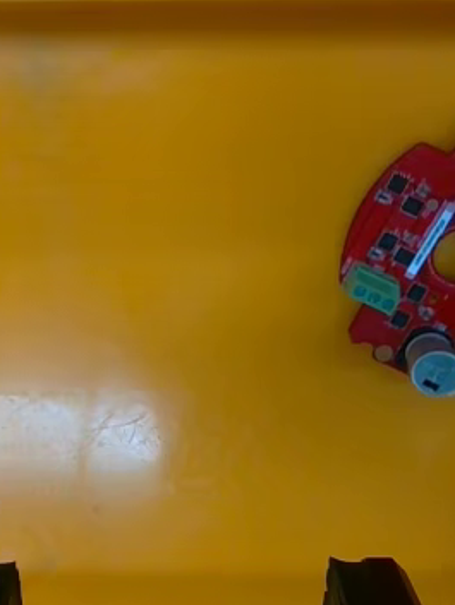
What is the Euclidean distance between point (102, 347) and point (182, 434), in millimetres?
Approximately 48 millimetres

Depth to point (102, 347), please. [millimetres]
Approximately 239 millimetres

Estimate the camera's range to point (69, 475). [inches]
Approximately 10 inches

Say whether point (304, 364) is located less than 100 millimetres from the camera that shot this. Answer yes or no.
No

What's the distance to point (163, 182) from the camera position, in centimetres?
Approximately 21 centimetres

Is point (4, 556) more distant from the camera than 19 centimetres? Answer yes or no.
Yes

